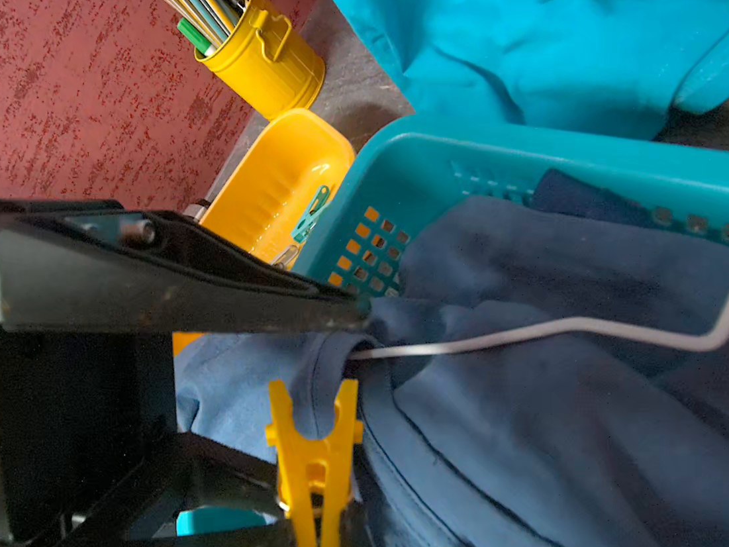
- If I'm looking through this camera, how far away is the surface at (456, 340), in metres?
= 0.168
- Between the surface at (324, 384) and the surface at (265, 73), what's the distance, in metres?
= 0.391
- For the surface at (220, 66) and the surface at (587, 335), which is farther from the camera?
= surface at (220, 66)
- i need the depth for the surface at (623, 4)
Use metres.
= 0.262
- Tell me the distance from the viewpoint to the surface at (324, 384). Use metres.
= 0.177
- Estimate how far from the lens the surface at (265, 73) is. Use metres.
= 0.474
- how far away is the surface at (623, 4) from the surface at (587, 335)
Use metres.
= 0.200
